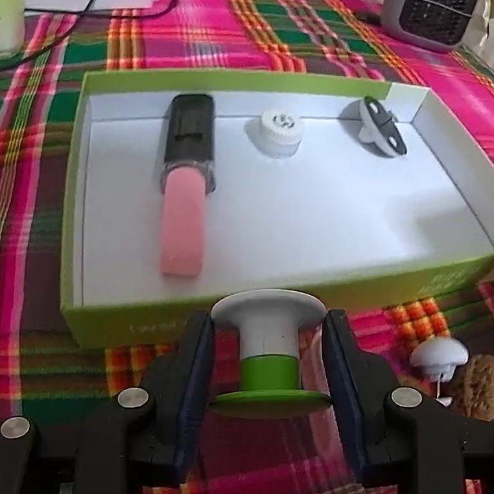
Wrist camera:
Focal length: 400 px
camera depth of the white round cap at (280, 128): 22 cm.
